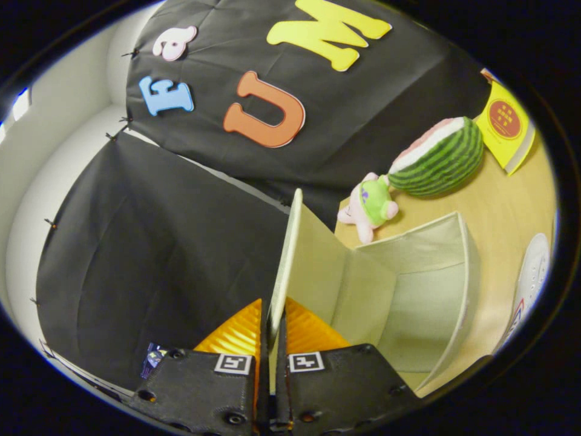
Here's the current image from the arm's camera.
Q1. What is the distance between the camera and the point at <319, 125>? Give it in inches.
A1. approx. 22.8 inches

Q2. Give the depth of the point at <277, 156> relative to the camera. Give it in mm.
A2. approx. 740 millimetres

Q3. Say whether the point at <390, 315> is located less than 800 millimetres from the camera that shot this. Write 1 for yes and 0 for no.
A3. 1

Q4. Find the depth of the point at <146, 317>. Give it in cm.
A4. approx. 53.8 centimetres

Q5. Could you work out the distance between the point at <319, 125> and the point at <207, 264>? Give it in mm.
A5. approx. 772 millimetres

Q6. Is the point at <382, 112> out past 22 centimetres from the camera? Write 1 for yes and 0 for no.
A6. 1

